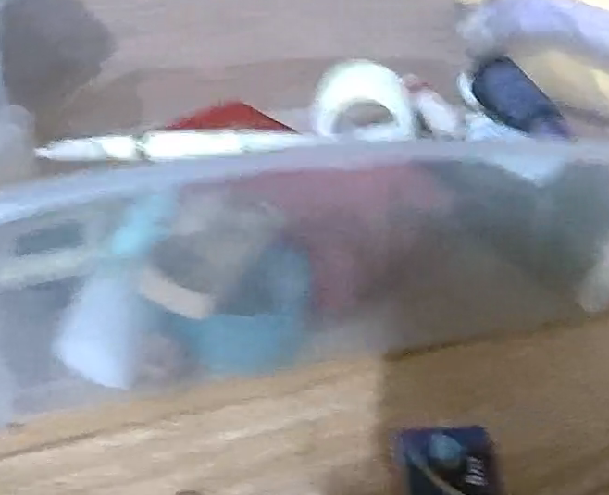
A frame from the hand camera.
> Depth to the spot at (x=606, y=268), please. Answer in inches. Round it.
about 7 inches
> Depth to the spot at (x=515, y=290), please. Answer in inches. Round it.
about 6 inches
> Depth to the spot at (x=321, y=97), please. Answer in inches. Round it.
about 9 inches
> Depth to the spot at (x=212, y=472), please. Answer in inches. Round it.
about 5 inches
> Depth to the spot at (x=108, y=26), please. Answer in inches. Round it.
about 9 inches
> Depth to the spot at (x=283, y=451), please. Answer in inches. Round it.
about 5 inches
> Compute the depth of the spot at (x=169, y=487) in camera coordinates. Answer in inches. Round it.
about 5 inches
